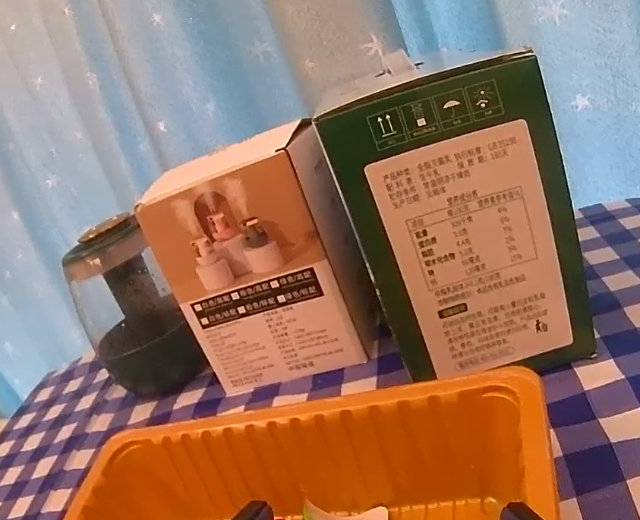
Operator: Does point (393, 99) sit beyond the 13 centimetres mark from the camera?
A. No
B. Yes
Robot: B
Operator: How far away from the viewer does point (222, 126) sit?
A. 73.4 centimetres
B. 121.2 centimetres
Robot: A
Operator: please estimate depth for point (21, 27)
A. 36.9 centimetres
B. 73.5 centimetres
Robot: B
